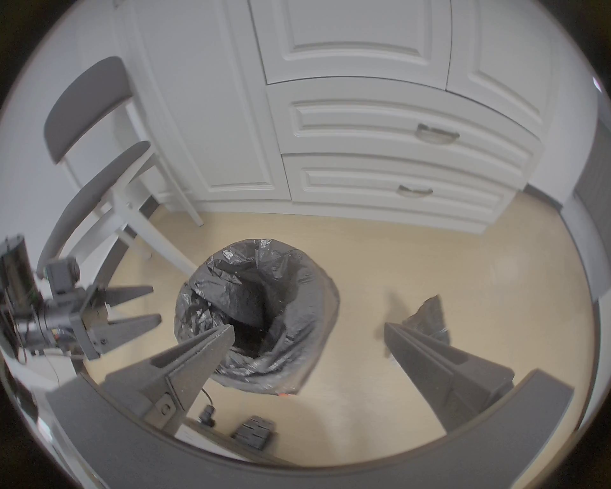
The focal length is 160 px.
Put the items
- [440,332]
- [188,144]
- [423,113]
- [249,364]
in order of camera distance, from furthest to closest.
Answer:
[188,144], [423,113], [440,332], [249,364]

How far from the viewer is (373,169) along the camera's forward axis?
415 millimetres

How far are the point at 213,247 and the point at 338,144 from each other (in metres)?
0.572

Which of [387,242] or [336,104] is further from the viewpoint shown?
[387,242]

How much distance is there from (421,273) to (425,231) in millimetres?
186

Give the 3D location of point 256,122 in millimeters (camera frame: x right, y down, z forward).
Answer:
(-127, -318, 360)

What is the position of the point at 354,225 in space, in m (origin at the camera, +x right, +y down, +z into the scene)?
(0.180, -0.070, 0.587)

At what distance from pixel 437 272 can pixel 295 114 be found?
0.608 m

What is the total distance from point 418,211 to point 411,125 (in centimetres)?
30.5

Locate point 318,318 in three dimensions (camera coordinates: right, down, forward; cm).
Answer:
(1.5, 8.7, 18.5)

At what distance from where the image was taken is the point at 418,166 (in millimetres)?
365

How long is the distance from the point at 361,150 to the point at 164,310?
814 mm

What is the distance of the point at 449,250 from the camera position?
1.571 ft

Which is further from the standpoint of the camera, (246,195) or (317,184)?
(246,195)

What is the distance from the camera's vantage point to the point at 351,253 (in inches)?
20.62

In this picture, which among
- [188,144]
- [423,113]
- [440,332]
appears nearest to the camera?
[440,332]

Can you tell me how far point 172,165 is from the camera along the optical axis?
502mm

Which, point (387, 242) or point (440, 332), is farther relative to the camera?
point (387, 242)

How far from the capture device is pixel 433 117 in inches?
9.85

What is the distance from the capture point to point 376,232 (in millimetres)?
558

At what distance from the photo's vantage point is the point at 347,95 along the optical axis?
0.270 metres

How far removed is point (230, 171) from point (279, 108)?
0.278 metres

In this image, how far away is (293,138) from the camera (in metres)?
0.378
